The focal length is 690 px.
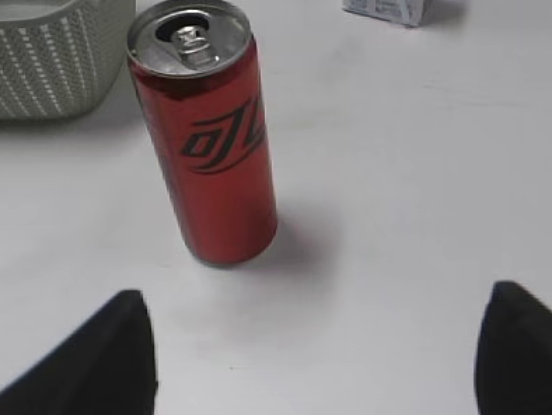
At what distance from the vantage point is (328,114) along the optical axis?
1.494 feet

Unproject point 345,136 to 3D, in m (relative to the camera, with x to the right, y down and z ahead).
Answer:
(0.045, -0.046, 0.441)

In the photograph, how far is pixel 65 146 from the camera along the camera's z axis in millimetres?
460

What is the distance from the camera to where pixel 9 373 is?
36.0cm

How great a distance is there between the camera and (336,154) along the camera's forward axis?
1.414ft

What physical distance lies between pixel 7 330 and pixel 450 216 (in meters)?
0.249

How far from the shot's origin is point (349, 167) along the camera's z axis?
0.423m

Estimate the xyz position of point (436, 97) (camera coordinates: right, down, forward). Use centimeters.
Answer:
(10.8, -7.4, 45.5)

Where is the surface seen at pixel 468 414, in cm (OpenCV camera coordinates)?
(9.1, 9.7, 32.0)

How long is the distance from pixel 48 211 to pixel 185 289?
107mm

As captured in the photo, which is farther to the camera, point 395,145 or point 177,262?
point 395,145

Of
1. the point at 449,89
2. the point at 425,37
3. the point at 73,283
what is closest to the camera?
the point at 73,283

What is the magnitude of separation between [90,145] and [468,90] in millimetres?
253

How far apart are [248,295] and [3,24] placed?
19.8 cm

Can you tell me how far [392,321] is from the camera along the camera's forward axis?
355 mm

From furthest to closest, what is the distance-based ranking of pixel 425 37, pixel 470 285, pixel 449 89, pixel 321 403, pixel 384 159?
pixel 425 37, pixel 449 89, pixel 384 159, pixel 470 285, pixel 321 403

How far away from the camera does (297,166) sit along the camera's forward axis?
1.406 feet

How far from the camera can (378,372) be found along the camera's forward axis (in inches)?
13.31

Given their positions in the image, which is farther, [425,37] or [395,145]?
[425,37]

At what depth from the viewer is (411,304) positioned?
14.14 inches

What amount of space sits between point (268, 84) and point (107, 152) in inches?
4.62

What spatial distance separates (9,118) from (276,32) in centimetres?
19.5

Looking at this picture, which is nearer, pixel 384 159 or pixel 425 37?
pixel 384 159
